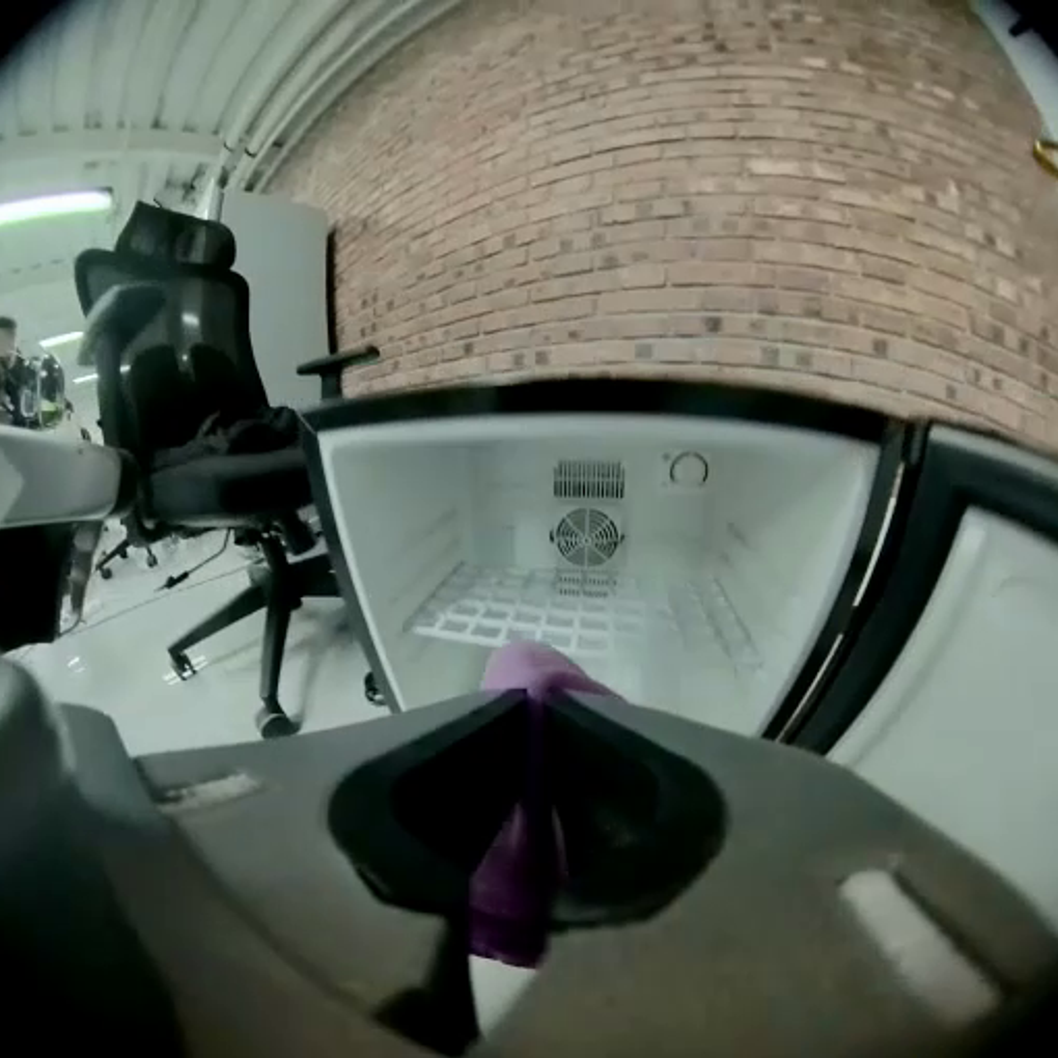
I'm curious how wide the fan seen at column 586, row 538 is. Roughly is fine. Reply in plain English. 0.08 meters
